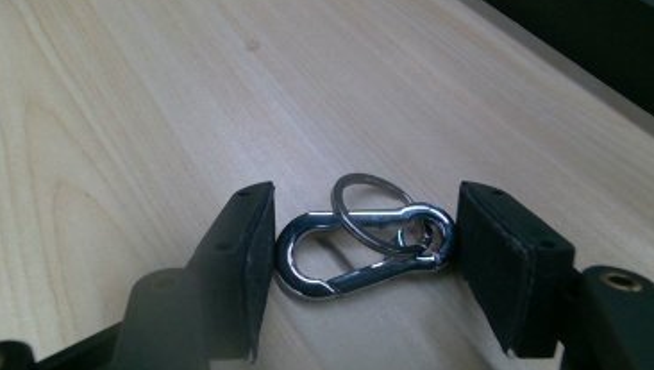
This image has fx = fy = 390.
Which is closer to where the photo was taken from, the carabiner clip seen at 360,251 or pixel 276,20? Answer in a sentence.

Of the two, the carabiner clip seen at 360,251 and pixel 276,20, the one nearest the camera is the carabiner clip seen at 360,251.

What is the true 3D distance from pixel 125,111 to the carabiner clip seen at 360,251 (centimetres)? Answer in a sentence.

The 3D distance between pixel 125,111 and the carabiner clip seen at 360,251 comes to 9.9 centimetres.

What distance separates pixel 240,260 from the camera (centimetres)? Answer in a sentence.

Measured from the camera, pixel 240,260 is 6.7 centimetres away.

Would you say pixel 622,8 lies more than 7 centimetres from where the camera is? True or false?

True.

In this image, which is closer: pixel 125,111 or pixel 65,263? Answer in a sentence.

In this photo, of pixel 125,111 and pixel 65,263, the one closer to the camera is pixel 65,263.

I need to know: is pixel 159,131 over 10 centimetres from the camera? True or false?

True.

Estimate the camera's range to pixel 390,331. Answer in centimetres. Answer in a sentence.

The distance between the lens and pixel 390,331 is 10.0 centimetres.

